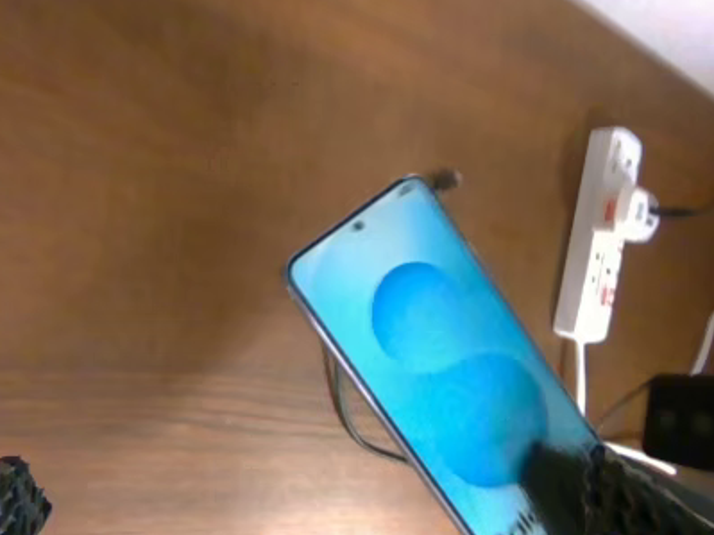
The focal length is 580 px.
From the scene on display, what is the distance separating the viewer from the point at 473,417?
221mm

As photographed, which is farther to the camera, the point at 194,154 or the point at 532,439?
the point at 194,154

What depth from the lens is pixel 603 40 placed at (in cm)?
58.6

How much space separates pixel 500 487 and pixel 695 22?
532mm

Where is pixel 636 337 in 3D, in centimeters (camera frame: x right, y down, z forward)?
(31.3, 7.9, 67.4)

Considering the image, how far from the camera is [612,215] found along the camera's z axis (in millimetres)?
540

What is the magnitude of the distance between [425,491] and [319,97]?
0.34m

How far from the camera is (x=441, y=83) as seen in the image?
470 mm

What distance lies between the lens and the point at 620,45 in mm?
603

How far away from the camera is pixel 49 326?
1.037 ft

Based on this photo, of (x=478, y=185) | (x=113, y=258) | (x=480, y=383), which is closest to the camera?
(x=480, y=383)

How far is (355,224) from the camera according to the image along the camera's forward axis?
0.21m

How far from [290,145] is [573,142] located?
0.31m

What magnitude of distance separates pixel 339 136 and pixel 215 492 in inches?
10.33

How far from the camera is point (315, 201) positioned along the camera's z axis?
16.21 inches

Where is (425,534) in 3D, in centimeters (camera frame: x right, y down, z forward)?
(5.9, 23.3, 50.5)

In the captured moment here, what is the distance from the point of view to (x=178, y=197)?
0.35 m

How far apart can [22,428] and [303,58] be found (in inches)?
11.44

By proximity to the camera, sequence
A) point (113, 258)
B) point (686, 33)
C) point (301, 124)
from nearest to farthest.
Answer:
1. point (113, 258)
2. point (301, 124)
3. point (686, 33)

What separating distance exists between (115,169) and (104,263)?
0.183 ft

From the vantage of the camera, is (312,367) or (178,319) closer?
(178,319)

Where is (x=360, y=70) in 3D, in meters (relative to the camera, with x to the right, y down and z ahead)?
(0.002, -0.142, 0.425)
